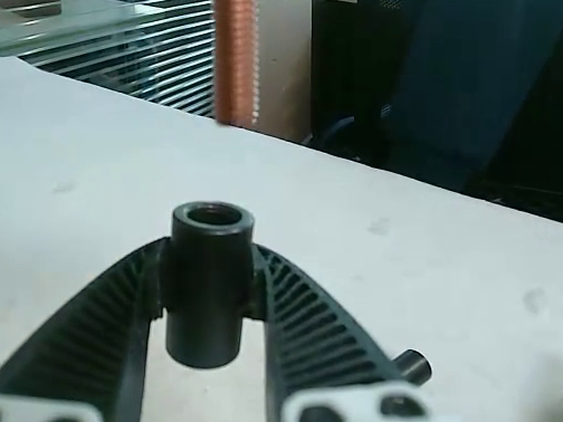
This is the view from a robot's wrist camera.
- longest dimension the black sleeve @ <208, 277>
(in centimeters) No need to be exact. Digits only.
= 4
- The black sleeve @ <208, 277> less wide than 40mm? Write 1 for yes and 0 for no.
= 1
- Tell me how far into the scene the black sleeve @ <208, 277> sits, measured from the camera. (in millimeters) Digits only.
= 126
